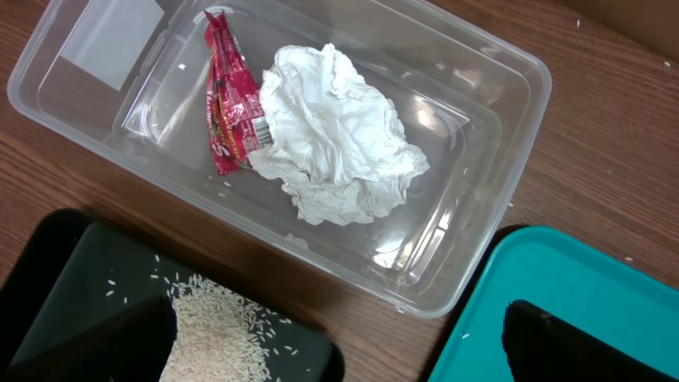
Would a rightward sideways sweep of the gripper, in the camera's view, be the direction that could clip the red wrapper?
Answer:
no
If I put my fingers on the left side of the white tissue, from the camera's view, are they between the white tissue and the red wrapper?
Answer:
yes
